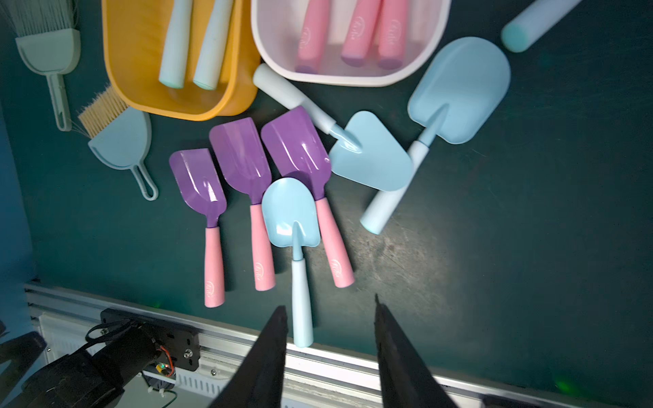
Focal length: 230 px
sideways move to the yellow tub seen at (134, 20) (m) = 0.226 to the left
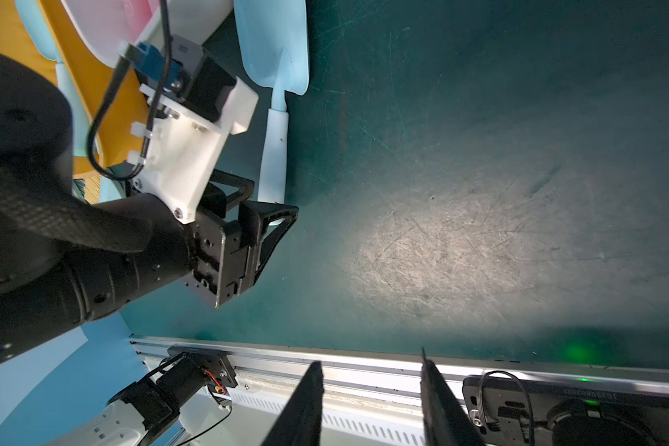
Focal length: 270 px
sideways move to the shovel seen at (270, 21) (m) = 0.077 to the left
